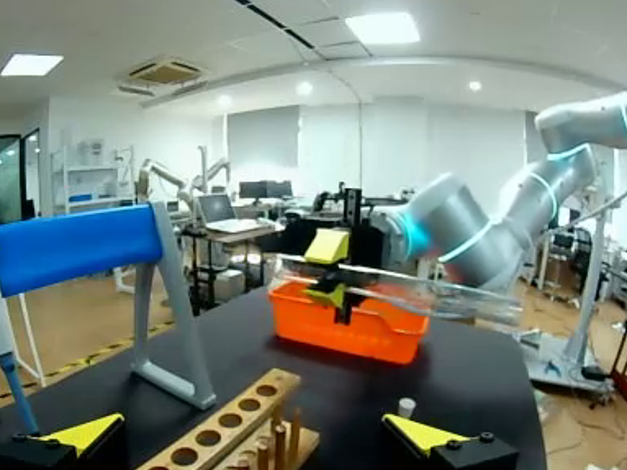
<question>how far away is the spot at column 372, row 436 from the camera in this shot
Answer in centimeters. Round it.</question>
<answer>Close to 37 cm.</answer>
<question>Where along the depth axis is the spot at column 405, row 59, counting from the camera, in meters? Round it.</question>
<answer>Looks like 3.46 m.</answer>
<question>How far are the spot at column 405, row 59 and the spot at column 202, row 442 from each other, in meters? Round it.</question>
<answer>Around 4.04 m, point to point.</answer>
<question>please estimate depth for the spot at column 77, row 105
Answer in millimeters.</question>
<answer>The spot at column 77, row 105 sits about 3897 mm away.</answer>
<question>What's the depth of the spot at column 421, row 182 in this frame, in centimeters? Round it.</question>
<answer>Close to 502 cm.</answer>
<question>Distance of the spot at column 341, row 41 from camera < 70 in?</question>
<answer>No.</answer>
